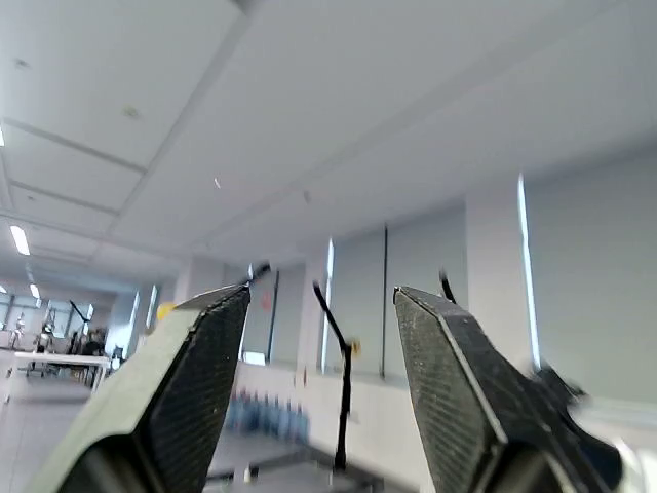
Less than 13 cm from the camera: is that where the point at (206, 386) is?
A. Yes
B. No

A

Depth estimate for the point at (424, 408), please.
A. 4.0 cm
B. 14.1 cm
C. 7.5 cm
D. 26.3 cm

C

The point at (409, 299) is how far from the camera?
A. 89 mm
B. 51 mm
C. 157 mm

A

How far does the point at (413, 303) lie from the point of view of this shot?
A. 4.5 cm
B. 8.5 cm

B

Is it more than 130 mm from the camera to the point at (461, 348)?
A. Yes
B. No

B

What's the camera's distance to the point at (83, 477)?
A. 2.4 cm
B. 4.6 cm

B

